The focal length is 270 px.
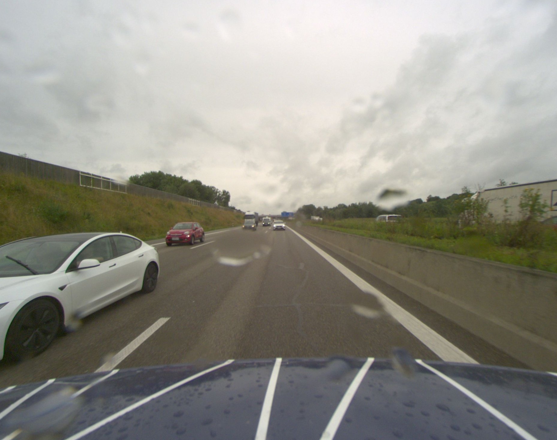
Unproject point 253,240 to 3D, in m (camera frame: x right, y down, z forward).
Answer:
(-2.09, 1.68, 22.29)

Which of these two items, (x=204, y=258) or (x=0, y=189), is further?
(x=0, y=189)

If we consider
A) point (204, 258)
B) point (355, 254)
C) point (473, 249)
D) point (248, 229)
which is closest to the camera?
point (473, 249)

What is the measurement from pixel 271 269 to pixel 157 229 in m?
30.7

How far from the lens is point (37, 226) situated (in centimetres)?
1926

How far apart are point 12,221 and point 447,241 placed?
2476 centimetres

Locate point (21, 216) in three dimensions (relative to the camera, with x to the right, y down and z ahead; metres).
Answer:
(-18.27, -0.24, 19.45)

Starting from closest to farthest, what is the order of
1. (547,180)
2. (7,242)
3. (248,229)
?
(7,242) → (547,180) → (248,229)

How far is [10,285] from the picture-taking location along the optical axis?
3.44 m

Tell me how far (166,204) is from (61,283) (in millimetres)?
52669

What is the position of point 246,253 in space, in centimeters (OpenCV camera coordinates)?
(-160, 169, 1352)

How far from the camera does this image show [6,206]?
19.7m

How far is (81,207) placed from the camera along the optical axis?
2778cm

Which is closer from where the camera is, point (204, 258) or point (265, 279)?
point (265, 279)

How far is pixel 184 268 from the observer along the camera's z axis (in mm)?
9799

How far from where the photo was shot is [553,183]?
1662cm

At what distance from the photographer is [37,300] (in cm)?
338

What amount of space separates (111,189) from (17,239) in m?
25.1

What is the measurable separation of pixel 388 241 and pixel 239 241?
608 inches

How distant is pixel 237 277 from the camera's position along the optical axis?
8072 millimetres

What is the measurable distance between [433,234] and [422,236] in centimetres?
44

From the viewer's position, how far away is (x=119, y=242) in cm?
548

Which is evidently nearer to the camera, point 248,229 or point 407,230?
point 407,230
